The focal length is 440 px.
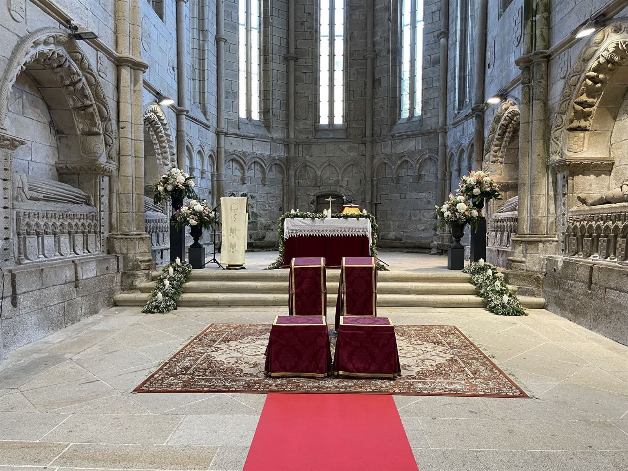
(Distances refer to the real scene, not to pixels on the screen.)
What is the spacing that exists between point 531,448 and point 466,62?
11516mm

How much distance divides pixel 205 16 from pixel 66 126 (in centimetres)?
754

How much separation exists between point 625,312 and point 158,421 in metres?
5.17

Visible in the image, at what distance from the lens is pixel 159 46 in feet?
32.0

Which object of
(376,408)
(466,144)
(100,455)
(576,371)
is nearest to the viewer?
(100,455)

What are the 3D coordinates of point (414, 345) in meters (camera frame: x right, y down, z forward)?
(1.15, 1.25, 5.00)

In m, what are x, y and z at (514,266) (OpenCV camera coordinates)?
(3.49, 0.54, 7.62)

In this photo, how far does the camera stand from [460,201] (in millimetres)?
8695

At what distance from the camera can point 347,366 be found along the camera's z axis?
12.8 feet

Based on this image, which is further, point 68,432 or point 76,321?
point 76,321

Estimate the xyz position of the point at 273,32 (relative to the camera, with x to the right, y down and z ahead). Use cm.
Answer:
(-139, -698, 1509)

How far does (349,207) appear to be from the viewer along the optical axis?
9.27 meters

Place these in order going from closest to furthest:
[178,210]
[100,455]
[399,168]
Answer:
[100,455] < [178,210] < [399,168]

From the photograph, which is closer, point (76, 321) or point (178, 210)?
point (76, 321)

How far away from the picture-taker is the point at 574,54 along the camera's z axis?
261 inches

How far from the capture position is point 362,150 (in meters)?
15.3

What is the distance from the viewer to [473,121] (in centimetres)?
1091

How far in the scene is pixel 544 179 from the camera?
7332 mm

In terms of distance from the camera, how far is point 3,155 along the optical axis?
4.86 m

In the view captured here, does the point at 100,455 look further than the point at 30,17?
No

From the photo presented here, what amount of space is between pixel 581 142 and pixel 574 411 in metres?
4.97

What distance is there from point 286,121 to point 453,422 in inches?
544

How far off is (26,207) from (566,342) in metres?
6.82
